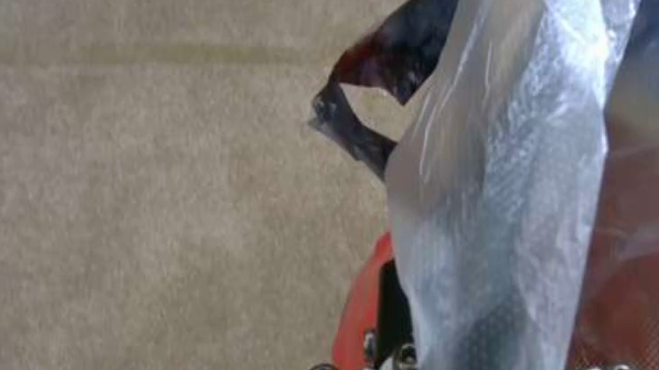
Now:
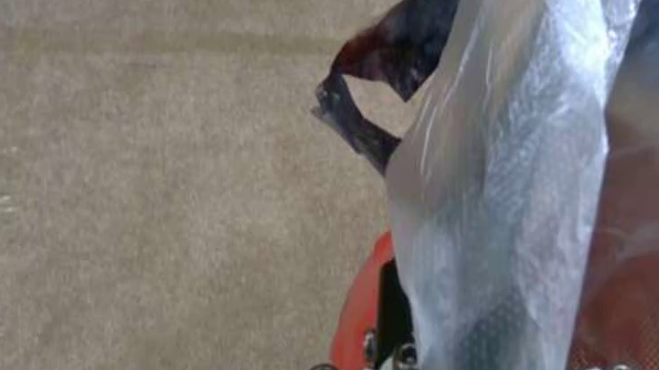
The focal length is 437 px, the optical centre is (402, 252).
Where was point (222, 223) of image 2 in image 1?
[174, 237]
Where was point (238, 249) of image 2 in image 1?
[191, 262]
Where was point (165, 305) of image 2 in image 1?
[114, 322]
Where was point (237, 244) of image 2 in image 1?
[190, 258]
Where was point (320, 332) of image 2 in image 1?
[275, 342]
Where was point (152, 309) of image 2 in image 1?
[100, 328]
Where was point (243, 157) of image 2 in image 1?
[197, 169]
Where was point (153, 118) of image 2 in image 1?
[103, 132]
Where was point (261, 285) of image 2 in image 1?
[215, 298]
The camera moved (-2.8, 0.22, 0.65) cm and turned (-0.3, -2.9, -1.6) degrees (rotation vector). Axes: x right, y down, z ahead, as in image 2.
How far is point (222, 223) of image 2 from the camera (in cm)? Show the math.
Match in image 1: (174, 237)
Lens distortion: small, but non-square pixels can throw off triangulation
Depth by eye ≈ 53.3 cm
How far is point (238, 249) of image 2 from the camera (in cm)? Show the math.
Match in image 1: (191, 262)
Lens distortion: small
Corrected for the turn = (191, 262) rotated by (0.3, 2.9, 1.6) degrees = (217, 254)
Shift in x = 217 − 238 = -21 px
Pixels from centre = 217 − 402 = -185 px
Depth = (focal length × move right − pixels from centre × move ahead) / shift = (437 × (-2.8) − (-185) × 0.65) / (-21) = (-1223.6 − (-120.25)) / (-21) = -1103.35 / (-21) = 52.5 cm
